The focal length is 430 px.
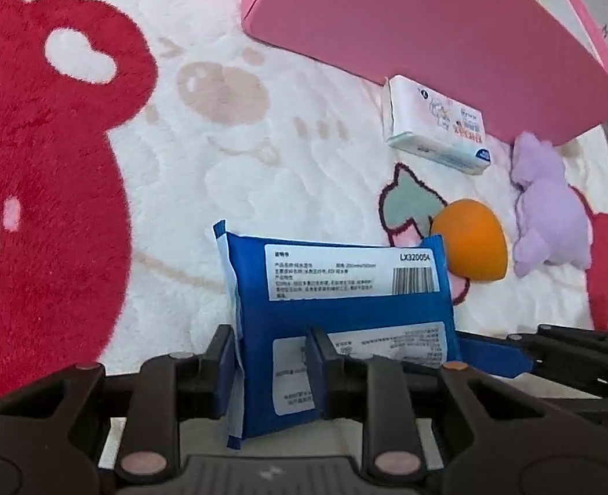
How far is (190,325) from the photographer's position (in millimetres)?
157

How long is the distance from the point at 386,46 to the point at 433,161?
0.078m

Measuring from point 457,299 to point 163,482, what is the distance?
211 mm

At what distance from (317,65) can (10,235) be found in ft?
0.616

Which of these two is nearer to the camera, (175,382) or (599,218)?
(175,382)

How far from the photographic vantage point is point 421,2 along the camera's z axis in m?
0.190

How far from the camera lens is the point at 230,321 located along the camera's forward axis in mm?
164

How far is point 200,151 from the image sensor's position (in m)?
0.186

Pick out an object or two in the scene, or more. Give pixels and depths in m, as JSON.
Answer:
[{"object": "bear-print blanket", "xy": [148, 123], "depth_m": 0.176}, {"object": "blue wipes pack", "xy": [339, 297], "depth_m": 0.159}]

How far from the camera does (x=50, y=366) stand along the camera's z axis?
0.417 feet

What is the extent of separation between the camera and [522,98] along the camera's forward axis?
0.264 metres

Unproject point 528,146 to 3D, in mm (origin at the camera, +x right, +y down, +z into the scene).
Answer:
(174, -77, 299)

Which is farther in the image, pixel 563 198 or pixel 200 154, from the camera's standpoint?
pixel 563 198

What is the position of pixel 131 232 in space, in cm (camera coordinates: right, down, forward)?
(-6.6, -0.6, 15.9)

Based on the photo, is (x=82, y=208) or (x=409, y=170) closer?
(x=82, y=208)

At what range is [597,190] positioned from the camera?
1.284 ft

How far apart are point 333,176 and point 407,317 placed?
0.278 feet

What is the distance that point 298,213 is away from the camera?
20.2 cm
